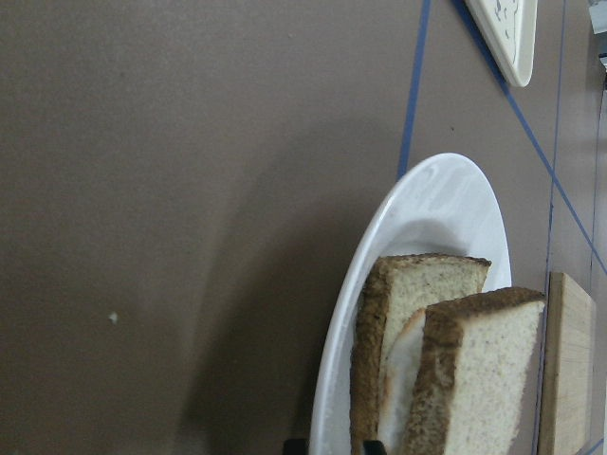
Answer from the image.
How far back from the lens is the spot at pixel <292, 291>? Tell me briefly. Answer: Roughly 176 mm from the viewpoint.
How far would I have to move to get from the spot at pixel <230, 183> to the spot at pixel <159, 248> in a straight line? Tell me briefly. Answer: About 34 mm.
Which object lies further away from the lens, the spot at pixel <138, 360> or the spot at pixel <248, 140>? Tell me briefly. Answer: The spot at pixel <248, 140> is further.
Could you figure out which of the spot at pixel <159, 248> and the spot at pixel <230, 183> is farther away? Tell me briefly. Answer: The farther one is the spot at pixel <230, 183>.
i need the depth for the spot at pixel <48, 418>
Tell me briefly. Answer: That's 107 mm.
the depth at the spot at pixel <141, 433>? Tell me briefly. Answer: 126 mm or so.
